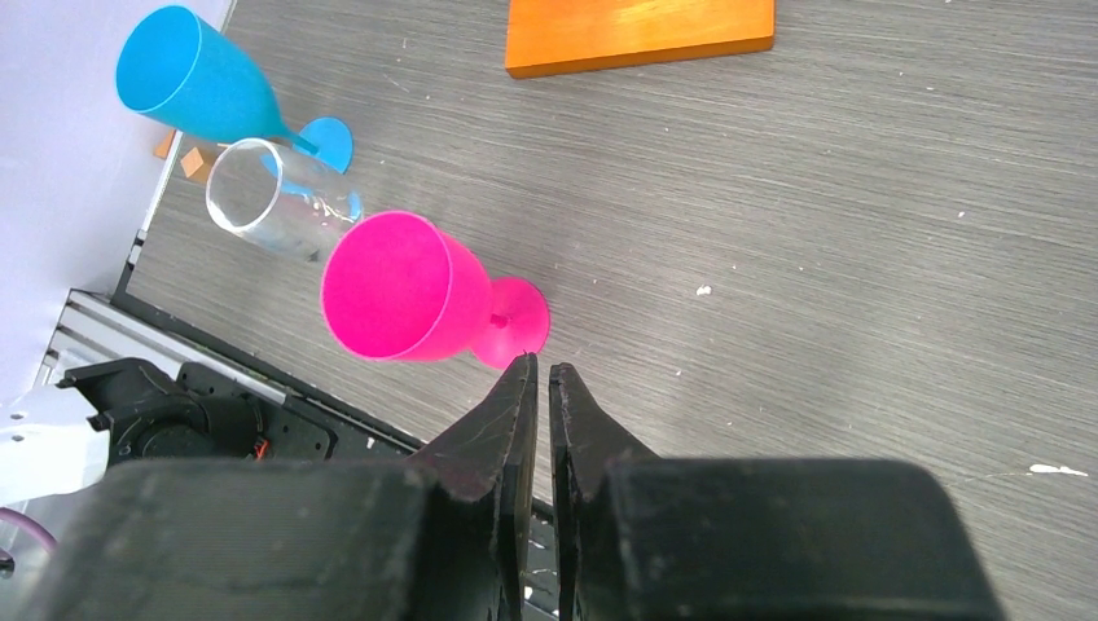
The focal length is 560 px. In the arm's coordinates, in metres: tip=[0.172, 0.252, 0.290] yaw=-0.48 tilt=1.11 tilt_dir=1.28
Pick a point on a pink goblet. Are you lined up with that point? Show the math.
Pink goblet: pixel (413, 303)
Where the gripper would land if it went straight down: (683, 403)
Offset right in the image ≈ -0.154 m
Offset up in the image ≈ 0.062 m
Image right, in the arm's axes = (cos(yaw), sin(yaw)) = (cos(-0.48), sin(-0.48)) = (0.887, -0.462)
Image up, in the arm's axes = (-sin(yaw), cos(yaw)) = (0.462, 0.887)
Move = offset right * image right + offset up * image up = -0.154 * (0.887, -0.462) + 0.062 * (0.462, 0.887) = (-0.108, 0.126) m
Goal = tip + move = (0.172, 0.252) + (-0.108, 0.126) = (0.064, 0.378) m
Distance to move = sqrt((-0.108)^2 + 0.126^2) = 0.166 m
Lined up (within 0.02 m)? 0.166 >= 0.02, so no
